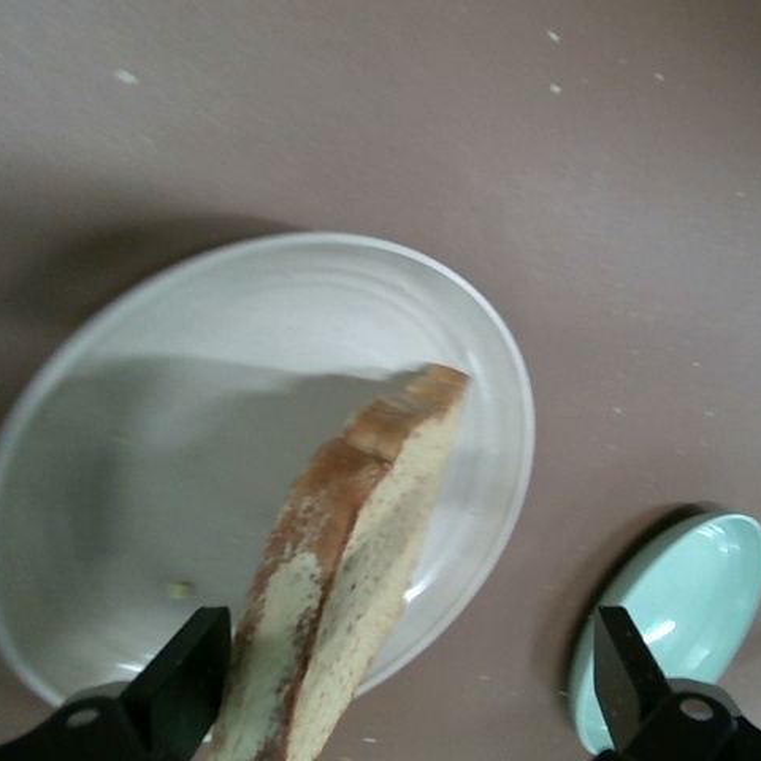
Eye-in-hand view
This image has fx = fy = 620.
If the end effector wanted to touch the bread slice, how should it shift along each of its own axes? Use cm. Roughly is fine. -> Left: 2 cm, up: 2 cm, back: 2 cm.
